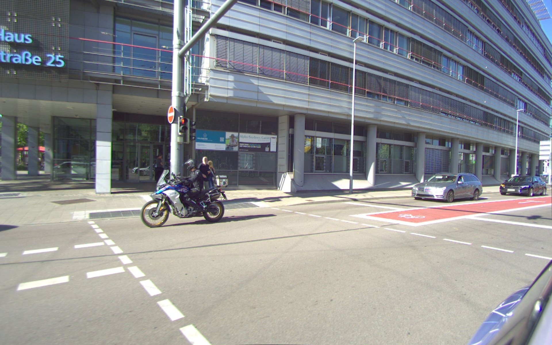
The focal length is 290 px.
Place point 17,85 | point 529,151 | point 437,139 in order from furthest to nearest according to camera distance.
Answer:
point 529,151, point 437,139, point 17,85

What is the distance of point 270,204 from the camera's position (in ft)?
38.4

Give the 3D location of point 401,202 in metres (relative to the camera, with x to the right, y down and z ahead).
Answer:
(5.96, 1.48, 13.19)

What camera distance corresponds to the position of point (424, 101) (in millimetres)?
21236

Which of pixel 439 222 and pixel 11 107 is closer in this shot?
pixel 439 222

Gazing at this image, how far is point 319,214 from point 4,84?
13.8 metres

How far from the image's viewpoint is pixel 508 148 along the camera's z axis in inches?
1437

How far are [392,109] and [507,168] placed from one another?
2774cm

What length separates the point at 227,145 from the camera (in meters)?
15.8

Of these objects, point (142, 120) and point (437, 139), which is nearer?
point (142, 120)

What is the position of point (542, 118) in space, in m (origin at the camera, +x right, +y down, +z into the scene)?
(39.25, -7.13, 41.51)

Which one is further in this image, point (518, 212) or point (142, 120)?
point (142, 120)

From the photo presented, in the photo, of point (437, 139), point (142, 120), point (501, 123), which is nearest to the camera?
point (142, 120)

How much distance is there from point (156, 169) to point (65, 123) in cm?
906

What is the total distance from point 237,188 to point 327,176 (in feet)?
18.2

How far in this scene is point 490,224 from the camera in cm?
809

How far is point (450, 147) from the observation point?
2569 centimetres

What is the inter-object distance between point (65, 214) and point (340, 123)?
15.1m

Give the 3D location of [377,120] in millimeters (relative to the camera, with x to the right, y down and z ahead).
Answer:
(6751, -3009, 18401)

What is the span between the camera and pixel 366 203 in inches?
493

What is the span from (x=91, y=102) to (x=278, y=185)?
10182 millimetres

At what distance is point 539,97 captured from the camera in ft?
132

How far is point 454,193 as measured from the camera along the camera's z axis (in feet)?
47.5
